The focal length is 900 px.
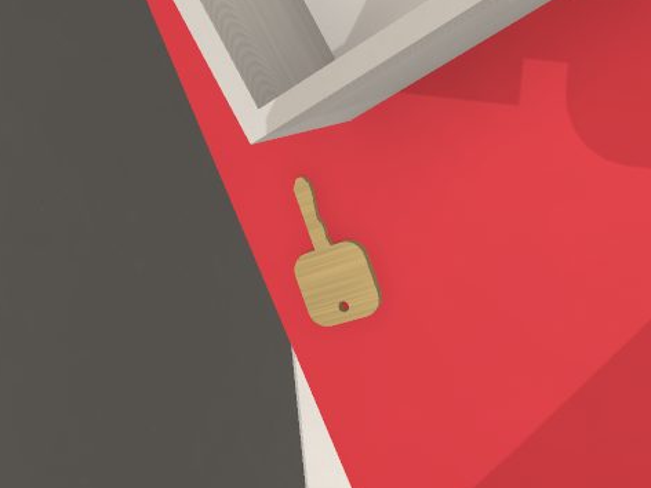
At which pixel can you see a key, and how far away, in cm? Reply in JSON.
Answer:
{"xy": [333, 270], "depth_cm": 32.0}

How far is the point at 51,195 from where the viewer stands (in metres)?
0.711

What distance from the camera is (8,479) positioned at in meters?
0.655

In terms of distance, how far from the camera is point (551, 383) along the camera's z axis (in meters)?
0.304

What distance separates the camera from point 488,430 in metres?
0.315

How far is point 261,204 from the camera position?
329mm

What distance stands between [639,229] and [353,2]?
4.55 inches

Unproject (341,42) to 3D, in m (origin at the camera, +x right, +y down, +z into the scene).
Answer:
(0.005, -0.067, 0.303)

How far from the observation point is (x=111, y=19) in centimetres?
79.5

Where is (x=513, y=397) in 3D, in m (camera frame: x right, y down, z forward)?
(0.064, 0.052, 0.310)

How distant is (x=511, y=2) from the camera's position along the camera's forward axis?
239mm

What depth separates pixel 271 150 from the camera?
0.323 m
